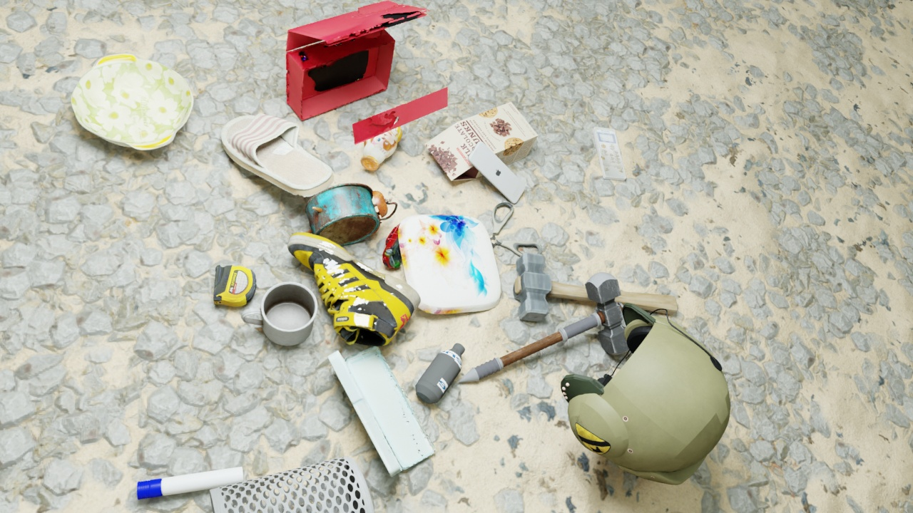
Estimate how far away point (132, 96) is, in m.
1.11
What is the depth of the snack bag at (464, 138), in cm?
129.5
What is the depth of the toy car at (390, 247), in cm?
115.1
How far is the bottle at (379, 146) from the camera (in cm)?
123.7
